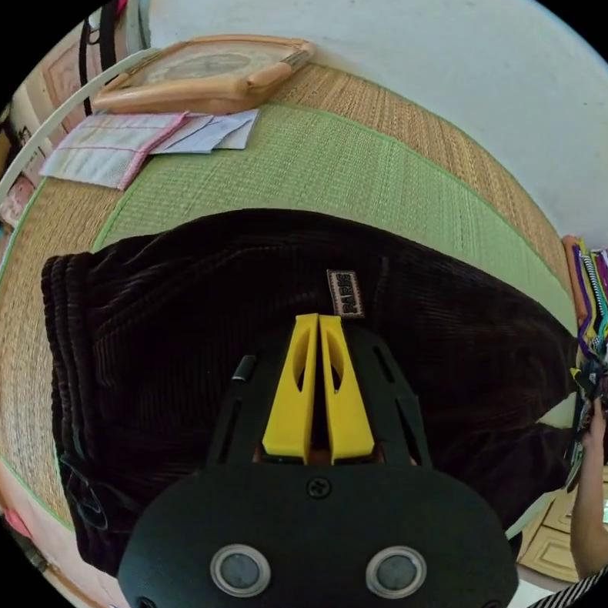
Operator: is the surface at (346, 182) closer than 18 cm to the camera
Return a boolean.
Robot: false
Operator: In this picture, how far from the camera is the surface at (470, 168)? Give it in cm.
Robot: 35.5 cm
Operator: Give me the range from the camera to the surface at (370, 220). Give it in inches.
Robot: 10.1 in
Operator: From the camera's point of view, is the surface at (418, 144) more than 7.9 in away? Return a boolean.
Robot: true
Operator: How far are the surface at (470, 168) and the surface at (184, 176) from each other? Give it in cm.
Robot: 56.9 cm
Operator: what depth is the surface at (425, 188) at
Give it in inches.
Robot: 11.6 in
